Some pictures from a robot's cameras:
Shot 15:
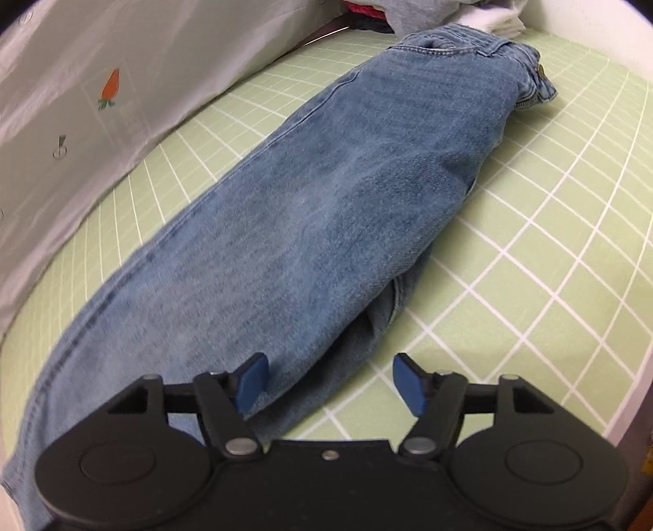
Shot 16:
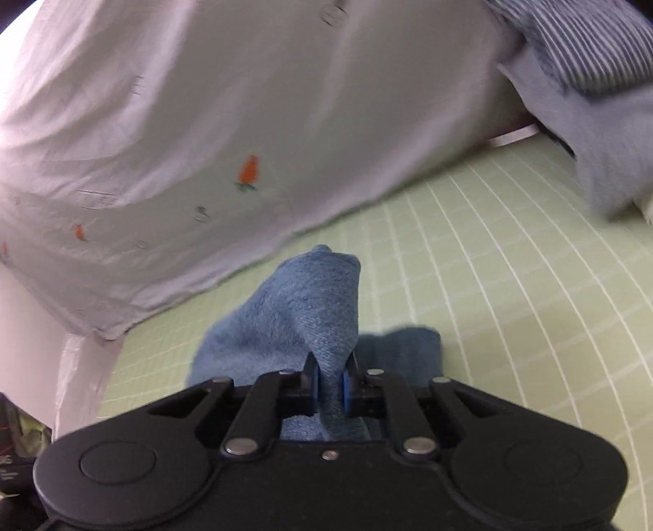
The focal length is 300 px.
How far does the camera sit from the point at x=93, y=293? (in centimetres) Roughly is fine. 69 cm
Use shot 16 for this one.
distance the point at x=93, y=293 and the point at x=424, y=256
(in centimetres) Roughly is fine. 89 cm
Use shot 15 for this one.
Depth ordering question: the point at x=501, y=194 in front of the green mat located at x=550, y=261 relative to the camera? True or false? false
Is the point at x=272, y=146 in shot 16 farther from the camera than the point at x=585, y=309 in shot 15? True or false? true
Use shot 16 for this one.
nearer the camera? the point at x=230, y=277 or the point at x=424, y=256 the point at x=424, y=256
